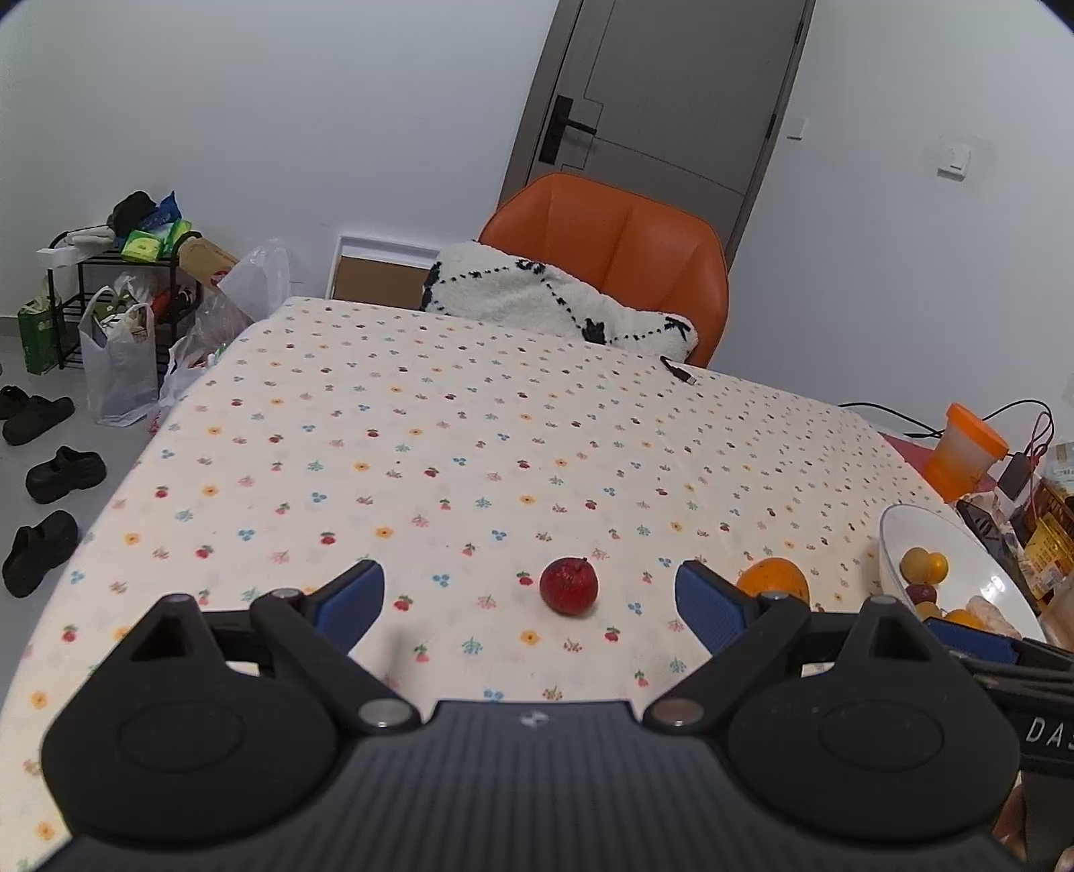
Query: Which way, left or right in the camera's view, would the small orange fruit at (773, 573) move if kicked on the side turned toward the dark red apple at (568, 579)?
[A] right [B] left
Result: [A]
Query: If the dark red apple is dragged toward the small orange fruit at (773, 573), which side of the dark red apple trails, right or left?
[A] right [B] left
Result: [B]
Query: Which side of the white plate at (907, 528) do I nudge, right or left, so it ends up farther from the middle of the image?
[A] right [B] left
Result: [B]
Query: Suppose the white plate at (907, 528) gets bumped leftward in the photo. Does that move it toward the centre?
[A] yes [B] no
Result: [A]
